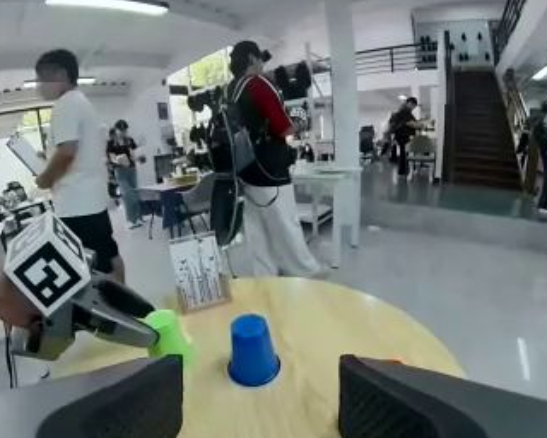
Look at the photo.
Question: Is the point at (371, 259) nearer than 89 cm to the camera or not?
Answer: no

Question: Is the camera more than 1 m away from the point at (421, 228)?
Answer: yes

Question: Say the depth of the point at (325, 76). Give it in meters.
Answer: 2.752 m

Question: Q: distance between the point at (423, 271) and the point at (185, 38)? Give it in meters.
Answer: 4.251 m

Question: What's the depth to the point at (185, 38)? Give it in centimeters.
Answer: 334.4 cm

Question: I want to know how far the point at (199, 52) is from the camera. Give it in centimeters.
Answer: 377.1 cm

